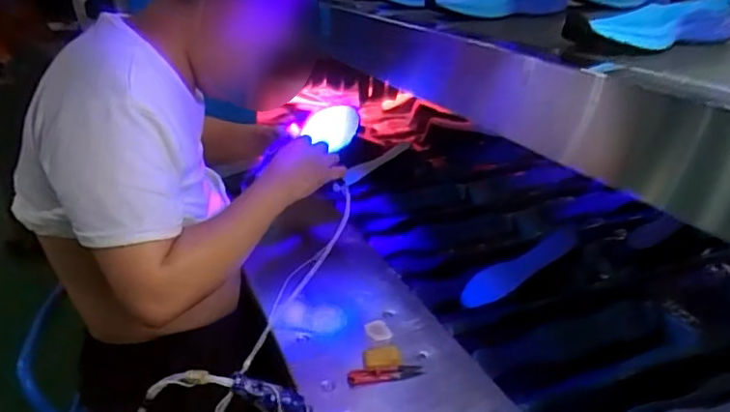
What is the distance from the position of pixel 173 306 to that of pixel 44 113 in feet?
0.949

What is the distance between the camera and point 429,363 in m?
0.798

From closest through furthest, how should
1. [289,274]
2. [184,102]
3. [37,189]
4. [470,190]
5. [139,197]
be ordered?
[139,197] < [37,189] < [184,102] < [289,274] < [470,190]

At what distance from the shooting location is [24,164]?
0.824 meters

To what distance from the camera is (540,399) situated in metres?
0.794

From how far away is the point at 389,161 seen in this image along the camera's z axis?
1.601 metres

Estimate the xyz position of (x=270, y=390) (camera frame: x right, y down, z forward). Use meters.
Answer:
(-0.102, 0.199, 0.626)

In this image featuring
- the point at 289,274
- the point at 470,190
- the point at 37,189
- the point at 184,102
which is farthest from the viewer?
the point at 470,190

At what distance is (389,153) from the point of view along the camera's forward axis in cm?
161.5

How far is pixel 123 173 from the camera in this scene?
73.4cm

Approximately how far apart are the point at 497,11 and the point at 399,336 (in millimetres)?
553

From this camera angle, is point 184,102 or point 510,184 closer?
point 184,102

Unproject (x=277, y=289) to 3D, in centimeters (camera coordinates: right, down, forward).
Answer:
(-14.9, 14.2, 98.6)

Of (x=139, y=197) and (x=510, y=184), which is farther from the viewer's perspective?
(x=510, y=184)

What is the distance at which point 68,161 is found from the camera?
718 millimetres

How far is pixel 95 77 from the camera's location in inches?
28.99

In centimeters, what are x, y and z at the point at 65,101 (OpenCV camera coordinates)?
(-37.1, -13.0, 71.7)

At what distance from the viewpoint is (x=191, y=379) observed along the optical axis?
0.603 m

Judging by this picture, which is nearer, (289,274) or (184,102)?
(184,102)

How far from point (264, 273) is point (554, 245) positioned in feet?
1.715

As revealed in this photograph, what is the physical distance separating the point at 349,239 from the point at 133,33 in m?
0.520

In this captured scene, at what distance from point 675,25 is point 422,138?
1.246 metres

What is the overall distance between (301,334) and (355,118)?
447 millimetres
